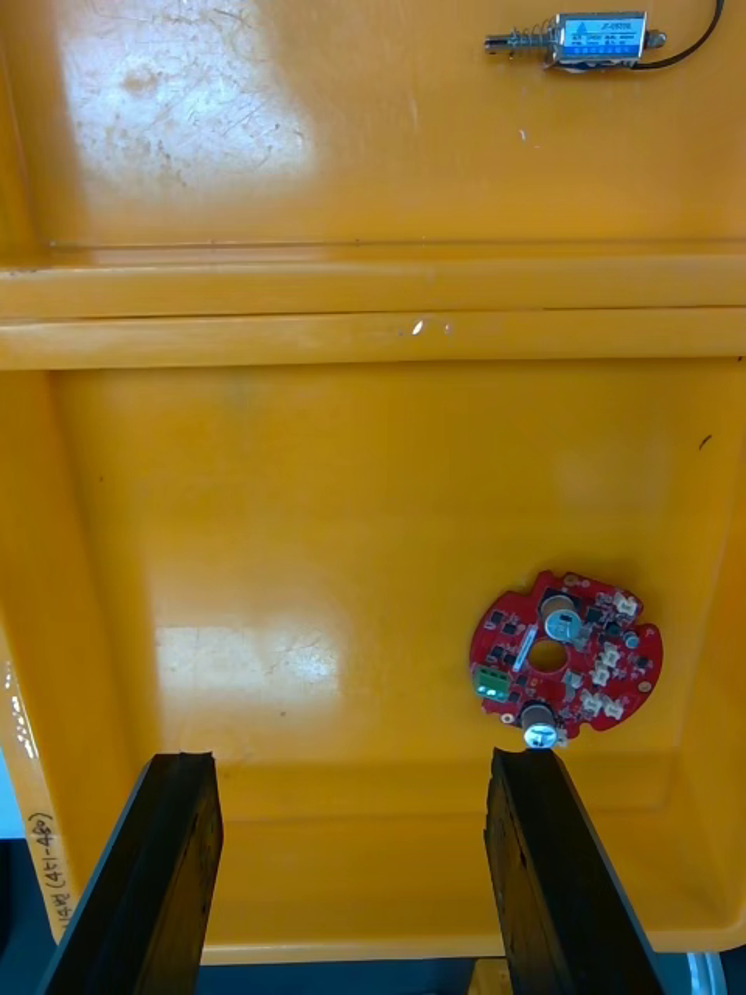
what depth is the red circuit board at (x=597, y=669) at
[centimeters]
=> Maybe 29.4 centimeters.
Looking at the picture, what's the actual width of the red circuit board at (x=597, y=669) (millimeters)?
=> Maybe 89 millimeters.
